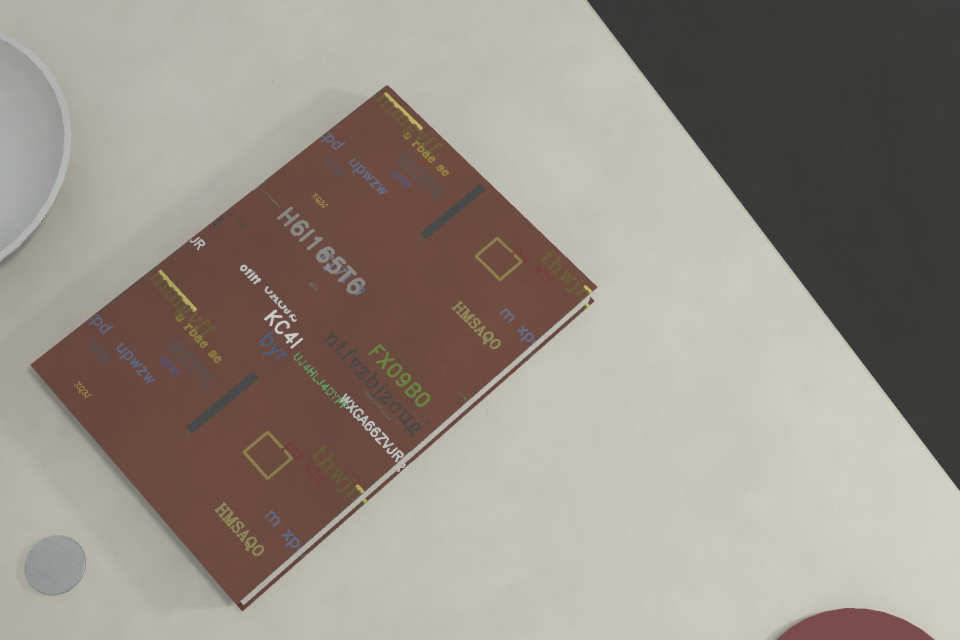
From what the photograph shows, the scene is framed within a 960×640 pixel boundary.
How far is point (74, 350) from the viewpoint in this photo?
0.586m

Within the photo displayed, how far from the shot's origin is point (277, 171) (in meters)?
0.619

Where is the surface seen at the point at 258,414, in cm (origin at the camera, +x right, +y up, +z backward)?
(-9.2, -3.9, -57.6)

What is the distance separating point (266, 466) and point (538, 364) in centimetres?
12.4

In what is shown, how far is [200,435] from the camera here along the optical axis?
1.879ft

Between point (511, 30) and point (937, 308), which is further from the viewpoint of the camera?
point (937, 308)

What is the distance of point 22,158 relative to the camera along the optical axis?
2.073ft

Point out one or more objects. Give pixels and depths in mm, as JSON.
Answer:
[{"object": "book", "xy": [314, 341], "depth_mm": 588}]

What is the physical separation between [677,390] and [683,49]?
67.4cm

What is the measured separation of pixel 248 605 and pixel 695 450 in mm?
196

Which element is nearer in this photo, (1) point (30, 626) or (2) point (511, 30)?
(1) point (30, 626)

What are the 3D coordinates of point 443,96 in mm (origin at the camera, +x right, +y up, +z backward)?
(-17, 104, -651)

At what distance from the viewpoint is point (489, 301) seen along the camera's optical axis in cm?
59.5

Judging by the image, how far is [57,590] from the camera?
1.849ft

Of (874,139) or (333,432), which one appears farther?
(874,139)

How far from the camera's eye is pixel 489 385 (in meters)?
0.593

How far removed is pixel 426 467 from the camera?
58.5 centimetres

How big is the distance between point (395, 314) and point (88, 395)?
132 mm
